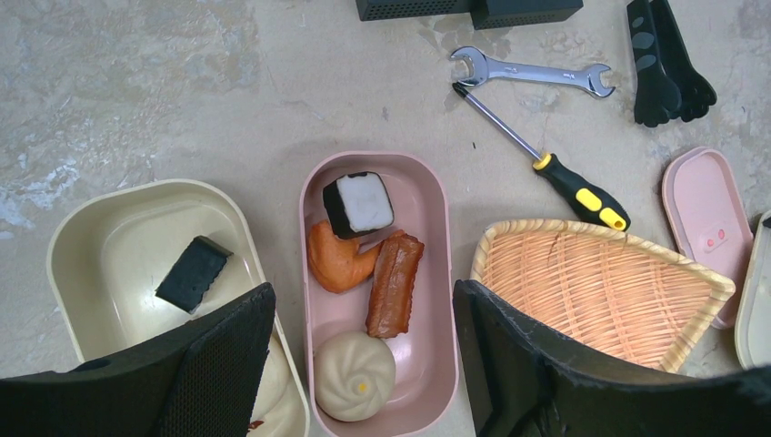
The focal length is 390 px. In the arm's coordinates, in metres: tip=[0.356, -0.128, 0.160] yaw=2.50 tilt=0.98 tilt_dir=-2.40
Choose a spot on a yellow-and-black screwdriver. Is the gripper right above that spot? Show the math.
Yellow-and-black screwdriver: pixel (598, 208)
Going straight down, the gripper lands at: (328, 276)
Offset right in the picture ≈ 0.228 m
Offset up in the picture ≈ 0.056 m
Picture right, in the arm's axes = (cos(yaw), sin(yaw)) = (cos(2.50), sin(2.50)) = (-0.801, 0.598)
Picture up, in the arm's axes = (-sin(yaw), cos(yaw)) = (-0.598, -0.801)
Move = offset right × picture right + offset up × picture up = 0.228 × (-0.801, 0.598) + 0.056 × (-0.598, -0.801) = (-0.216, 0.091) m
Goal = tip + move = (0.356, -0.128) + (-0.216, 0.091) = (0.140, -0.037) m
Length of the move = √((-0.216)² + 0.091²) = 0.234 m
Lined up (within 0.02 m)? 0.234 ≥ 0.02, so no
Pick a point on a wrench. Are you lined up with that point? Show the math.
Wrench: pixel (485, 68)
Going straight down, the gripper lands at: (328, 276)
Offset right in the picture ≈ 0.130 m
Offset up in the picture ≈ 0.174 m
Picture right, in the arm's axes = (cos(yaw), sin(yaw)) = (cos(2.50), sin(2.50)) = (-0.801, 0.598)
Picture up, in the arm's axes = (-sin(yaw), cos(yaw)) = (-0.598, -0.801)
Move = offset right × picture right + offset up × picture up = 0.130 × (-0.801, 0.598) + 0.174 × (-0.598, -0.801) = (-0.208, -0.062) m
Goal = tip + move = (0.356, -0.128) + (-0.208, -0.062) = (0.148, -0.190) m
Length of the move = √((-0.208)² + (-0.062)²) = 0.217 m
Lined up (within 0.02 m)? 0.217 ≥ 0.02, so no
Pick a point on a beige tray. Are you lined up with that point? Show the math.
Beige tray: pixel (595, 281)
Going straight down, the gripper lands at: (328, 276)
Offset right in the picture ≈ 0.234 m
Offset up in the picture ≈ -0.006 m
Picture right, in the arm's axes = (cos(yaw), sin(yaw)) = (cos(2.50), sin(2.50)) = (-0.801, 0.598)
Picture up, in the arm's axes = (-sin(yaw), cos(yaw)) = (-0.598, -0.801)
Move = offset right × picture right + offset up × picture up = 0.234 × (-0.801, 0.598) + (-0.006) × (-0.598, -0.801) = (-0.184, 0.145) m
Goal = tip + move = (0.356, -0.128) + (-0.184, 0.145) = (0.172, 0.017) m
Length of the move = √((-0.184)² + 0.145²) = 0.234 m
Lined up (within 0.02 m)? 0.234 ≥ 0.02, so no
